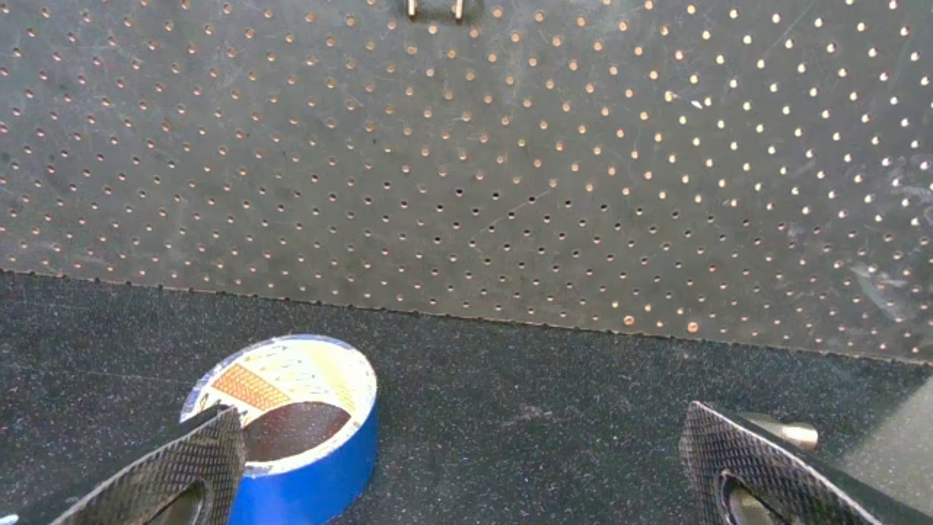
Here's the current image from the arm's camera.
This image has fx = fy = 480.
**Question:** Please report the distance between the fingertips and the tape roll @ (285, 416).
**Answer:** 22.0 cm

